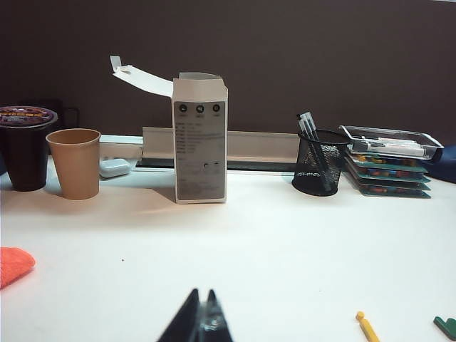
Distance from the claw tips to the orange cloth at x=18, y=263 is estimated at 33.1 centimeters.
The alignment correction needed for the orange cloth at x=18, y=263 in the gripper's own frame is 21.8 centimeters left and 16.9 centimeters down.
